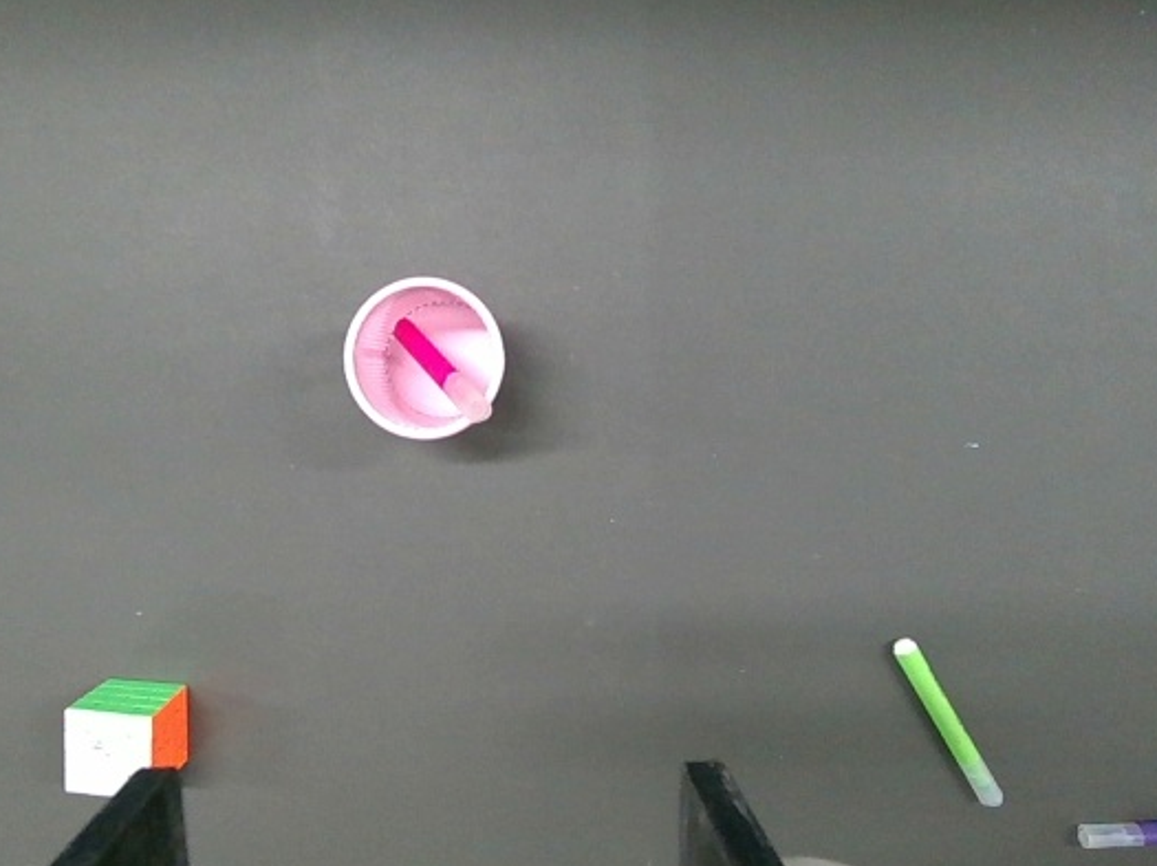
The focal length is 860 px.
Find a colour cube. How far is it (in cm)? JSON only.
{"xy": [128, 737], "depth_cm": 54.9}
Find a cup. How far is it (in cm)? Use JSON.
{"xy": [397, 391], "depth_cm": 53.4}
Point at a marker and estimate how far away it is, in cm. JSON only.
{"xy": [433, 366], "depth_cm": 49.7}
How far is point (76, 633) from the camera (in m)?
0.612
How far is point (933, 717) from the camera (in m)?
0.572
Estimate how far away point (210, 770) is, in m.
0.621
